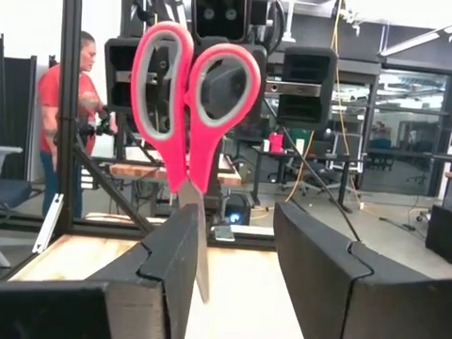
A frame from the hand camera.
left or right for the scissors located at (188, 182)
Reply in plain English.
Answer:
The scissors located at (188, 182) lies to the gripper's left.
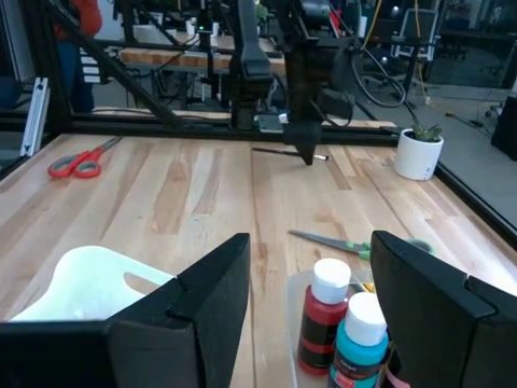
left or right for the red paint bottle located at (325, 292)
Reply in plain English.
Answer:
The red paint bottle located at (325, 292) lies to the gripper's right.
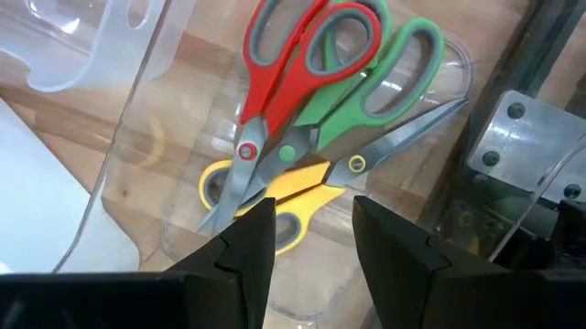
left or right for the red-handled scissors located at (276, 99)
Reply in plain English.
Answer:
The red-handled scissors located at (276, 99) lies to the gripper's left.
